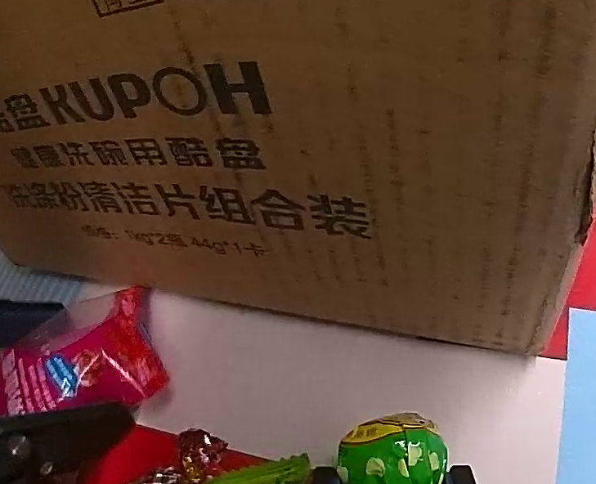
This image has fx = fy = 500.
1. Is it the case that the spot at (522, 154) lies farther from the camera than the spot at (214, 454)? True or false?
False
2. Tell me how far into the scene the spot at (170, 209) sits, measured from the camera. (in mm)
Around 134 mm
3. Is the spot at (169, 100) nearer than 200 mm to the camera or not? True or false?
True
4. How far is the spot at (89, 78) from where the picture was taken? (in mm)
Around 103 mm
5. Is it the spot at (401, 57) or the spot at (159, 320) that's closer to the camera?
The spot at (401, 57)
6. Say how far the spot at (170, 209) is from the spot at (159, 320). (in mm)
Around 61 mm
